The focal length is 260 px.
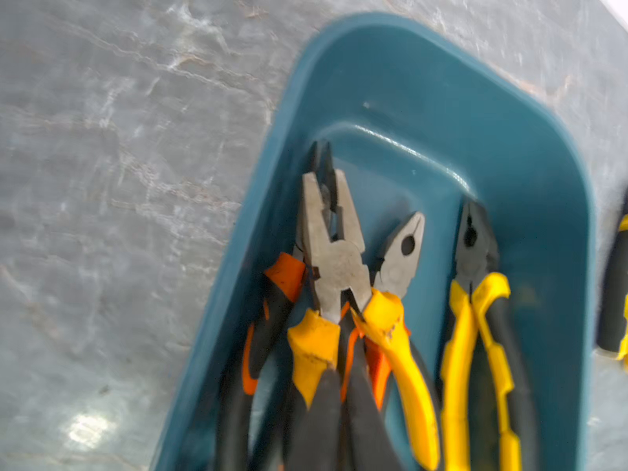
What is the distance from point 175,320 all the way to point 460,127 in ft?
0.606

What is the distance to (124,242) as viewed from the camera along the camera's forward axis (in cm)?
13.6

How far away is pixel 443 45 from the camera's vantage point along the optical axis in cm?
11.5

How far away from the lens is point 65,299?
0.422 ft

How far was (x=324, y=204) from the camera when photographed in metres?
0.119

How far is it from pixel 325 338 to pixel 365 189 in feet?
0.319

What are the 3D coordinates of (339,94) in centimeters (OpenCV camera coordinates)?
(1.4, -7.2, 14.3)

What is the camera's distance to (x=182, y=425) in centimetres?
7.4

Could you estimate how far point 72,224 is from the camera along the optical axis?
0.133 metres

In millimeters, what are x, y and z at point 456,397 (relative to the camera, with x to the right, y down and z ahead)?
(83, 88, 147)

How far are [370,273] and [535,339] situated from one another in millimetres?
93

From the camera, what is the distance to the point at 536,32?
0.762ft

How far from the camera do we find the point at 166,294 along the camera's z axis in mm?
138

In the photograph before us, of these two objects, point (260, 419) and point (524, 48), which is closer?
point (260, 419)

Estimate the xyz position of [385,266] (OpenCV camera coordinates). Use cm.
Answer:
(3.9, 1.5, 13.8)

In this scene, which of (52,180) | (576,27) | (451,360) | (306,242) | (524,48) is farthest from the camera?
(576,27)

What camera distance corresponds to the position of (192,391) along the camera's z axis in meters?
0.075

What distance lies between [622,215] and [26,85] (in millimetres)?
448

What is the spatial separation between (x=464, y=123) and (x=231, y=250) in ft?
0.478

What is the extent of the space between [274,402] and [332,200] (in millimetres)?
102

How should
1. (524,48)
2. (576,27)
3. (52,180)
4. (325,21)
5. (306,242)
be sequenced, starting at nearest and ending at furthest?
(306,242) < (52,180) < (325,21) < (524,48) < (576,27)

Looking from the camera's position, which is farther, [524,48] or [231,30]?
[524,48]

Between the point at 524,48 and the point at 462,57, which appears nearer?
the point at 462,57
